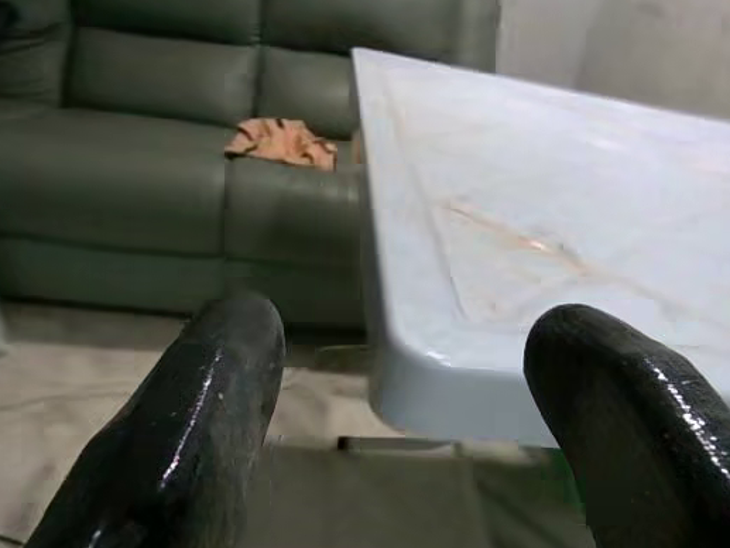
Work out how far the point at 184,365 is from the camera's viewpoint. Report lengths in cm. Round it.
It's 7 centimetres away.
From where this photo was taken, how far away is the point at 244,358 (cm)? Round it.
Around 8 centimetres.
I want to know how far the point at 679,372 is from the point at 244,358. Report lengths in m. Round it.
Best guess: 0.06 metres.
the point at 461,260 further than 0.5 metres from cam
Nope
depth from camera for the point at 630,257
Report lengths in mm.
Depth: 369 millimetres.
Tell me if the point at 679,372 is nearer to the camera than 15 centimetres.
Yep
